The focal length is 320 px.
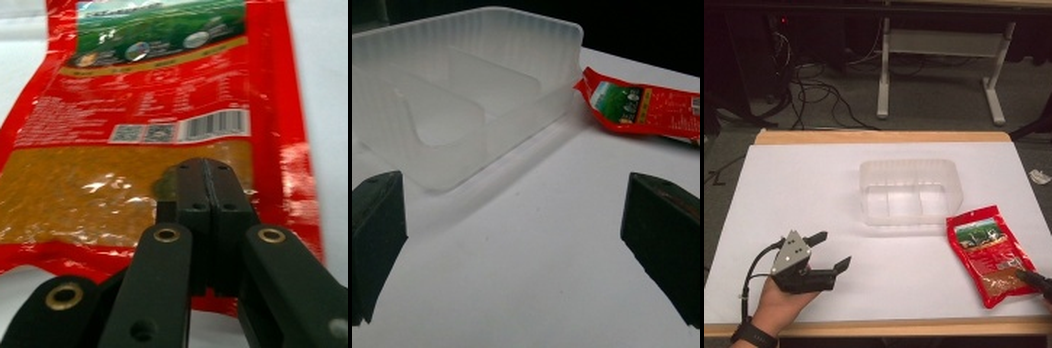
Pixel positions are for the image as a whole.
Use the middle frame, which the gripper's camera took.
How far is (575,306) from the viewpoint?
19.5 cm

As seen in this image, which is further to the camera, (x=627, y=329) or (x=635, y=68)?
(x=635, y=68)

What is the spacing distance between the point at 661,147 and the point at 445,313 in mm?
276

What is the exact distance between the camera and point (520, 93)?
312 millimetres

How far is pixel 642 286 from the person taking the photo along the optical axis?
0.702 ft

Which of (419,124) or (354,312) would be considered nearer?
(354,312)

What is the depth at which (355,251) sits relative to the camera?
0.203 ft

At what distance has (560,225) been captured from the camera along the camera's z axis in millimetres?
245

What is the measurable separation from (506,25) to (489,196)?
0.239m

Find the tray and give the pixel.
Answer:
(458, 87)

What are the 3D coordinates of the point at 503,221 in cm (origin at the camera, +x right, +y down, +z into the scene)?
(-1.8, 3.6, 24.0)

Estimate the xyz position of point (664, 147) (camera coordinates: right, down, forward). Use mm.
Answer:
(143, -28, 351)

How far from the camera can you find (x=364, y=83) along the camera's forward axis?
0.699 feet

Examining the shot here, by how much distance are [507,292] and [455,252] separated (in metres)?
0.044

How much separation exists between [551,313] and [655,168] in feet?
0.620

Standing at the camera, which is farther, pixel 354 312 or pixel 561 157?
pixel 561 157

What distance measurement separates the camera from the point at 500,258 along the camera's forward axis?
214mm

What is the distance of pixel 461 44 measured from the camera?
363mm
